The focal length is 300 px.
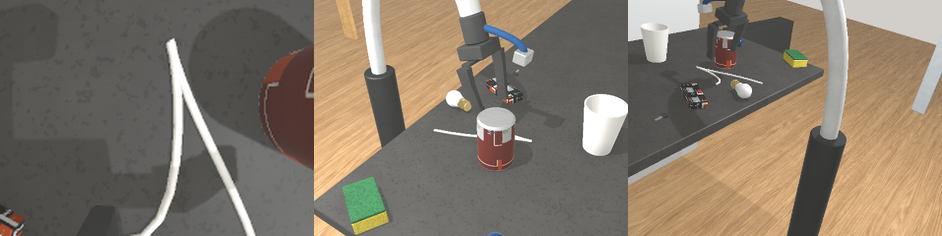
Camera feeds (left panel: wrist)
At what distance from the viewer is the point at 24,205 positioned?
19.1cm

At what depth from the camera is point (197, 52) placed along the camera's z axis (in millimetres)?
181

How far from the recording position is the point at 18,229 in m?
0.183

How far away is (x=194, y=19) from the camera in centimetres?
18.0

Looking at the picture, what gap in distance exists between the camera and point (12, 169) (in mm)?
190

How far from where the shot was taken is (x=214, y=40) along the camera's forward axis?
0.591ft

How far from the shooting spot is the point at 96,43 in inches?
7.19
